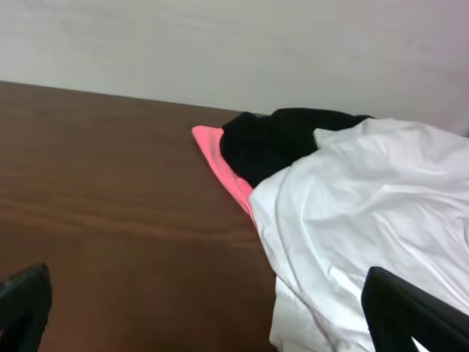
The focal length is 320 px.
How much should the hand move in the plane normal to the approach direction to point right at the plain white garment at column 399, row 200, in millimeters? right: 243, down: 125
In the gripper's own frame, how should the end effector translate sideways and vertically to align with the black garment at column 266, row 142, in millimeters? right: 80, down: 69
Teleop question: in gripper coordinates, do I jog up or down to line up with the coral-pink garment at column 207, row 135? down
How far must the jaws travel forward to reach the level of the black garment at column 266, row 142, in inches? 13.5
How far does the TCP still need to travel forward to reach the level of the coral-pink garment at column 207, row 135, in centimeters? 36.9
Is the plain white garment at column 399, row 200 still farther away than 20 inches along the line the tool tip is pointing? No.
